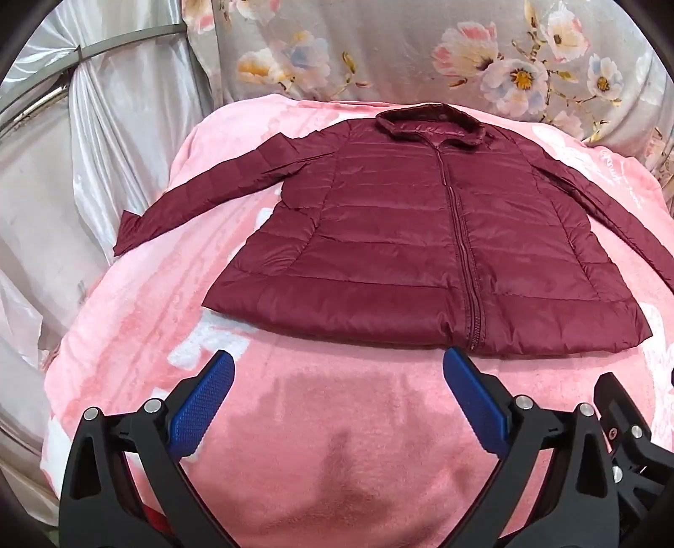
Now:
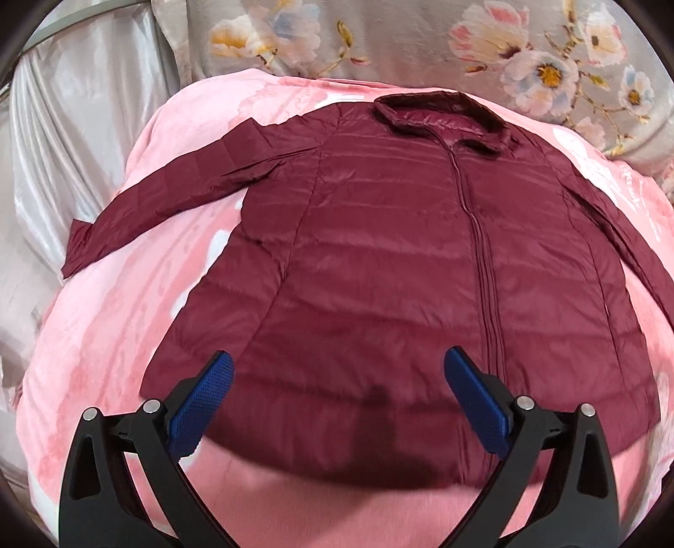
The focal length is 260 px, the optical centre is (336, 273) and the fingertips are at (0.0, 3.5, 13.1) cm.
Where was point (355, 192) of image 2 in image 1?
[364, 178]
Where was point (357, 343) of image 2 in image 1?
[369, 254]
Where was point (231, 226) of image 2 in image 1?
[273, 204]
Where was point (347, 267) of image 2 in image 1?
[360, 216]
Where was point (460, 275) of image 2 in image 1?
[438, 217]
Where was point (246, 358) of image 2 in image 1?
[292, 268]
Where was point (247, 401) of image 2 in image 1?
[294, 289]
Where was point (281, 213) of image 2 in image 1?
[311, 193]
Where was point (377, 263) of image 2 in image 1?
[380, 213]
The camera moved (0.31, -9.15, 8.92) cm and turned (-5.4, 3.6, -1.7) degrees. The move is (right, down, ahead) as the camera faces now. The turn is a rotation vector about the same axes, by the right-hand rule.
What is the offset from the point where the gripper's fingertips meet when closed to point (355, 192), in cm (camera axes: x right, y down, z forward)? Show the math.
In image 1: (364, 178)
Lens distortion: too large to triangulate
Depth by eye ≈ 28.1 cm
Right of the camera ≈ 2.2 cm
Down from the camera ≈ -9.1 cm
Offset = (right, down, depth) - fingertips = (2.2, -9.1, 28.1) - (0.0, 3.5, 13.1) = (2.2, -12.6, 15.0) cm
Would closing now pinch that exact spot? no
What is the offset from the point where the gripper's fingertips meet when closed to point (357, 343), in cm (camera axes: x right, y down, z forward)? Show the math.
In image 1: (369, 254)
Lens distortion: small
Corrected for the turn = (369, 254) rotated by (5.4, -3.6, 1.7) degrees = (354, 230)
Parallax in y = 230 - 343 = -113 px
Pixels from centre = 230 - 273 = -43 px
Depth = (focal length · move down - pixels from centre · move ahead) / parallax = (260 · (-9.15) - (-43) · 8.92) / (-113) = (-2379 - (-383.56)) / (-113) = -1995.44 / (-113) = 17.7 cm
Right of the camera ≈ 1.5 cm
Down from the camera ≈ 4.9 cm
Offset = (right, down, depth) - fingertips = (1.5, 4.9, 17.7) - (0.0, 3.5, 13.1) = (1.5, 1.4, 4.6) cm
Would closing now pinch that exact spot? no
